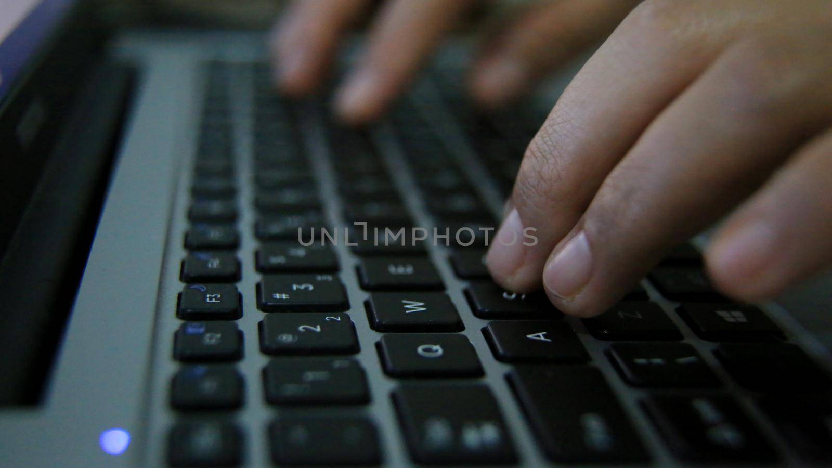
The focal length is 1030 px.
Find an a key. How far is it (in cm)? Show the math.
Location: (576, 415)
Edge pixels: (514, 369), (646, 460)
Size in the image = sqrt((646 - 514)^2 + (460 - 369)^2) = 160 px
True size ≈ 2.2 cm
Distance from the camera = focal length * true size / size in the image = 1030 * 2.2 / 160 = 14.2 cm
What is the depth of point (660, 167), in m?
0.146
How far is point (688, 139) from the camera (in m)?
0.144
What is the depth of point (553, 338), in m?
0.159
